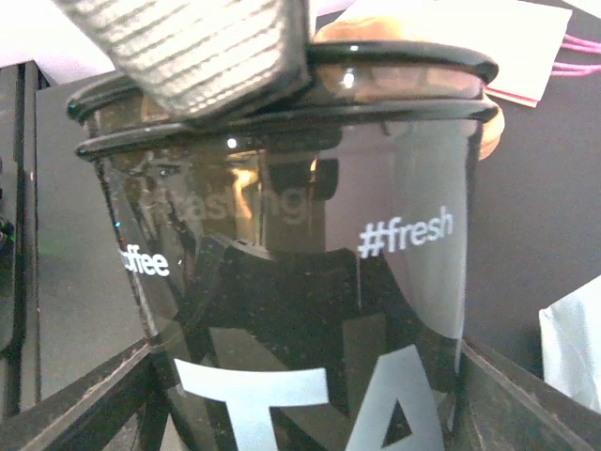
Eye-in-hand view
the black cup at (310, 281) or point (550, 319) nearer camera = the black cup at (310, 281)
point (45, 172) distance to camera = 356 millimetres
point (382, 356) camera distance = 61 millimetres
depth at point (313, 102) = 47 millimetres
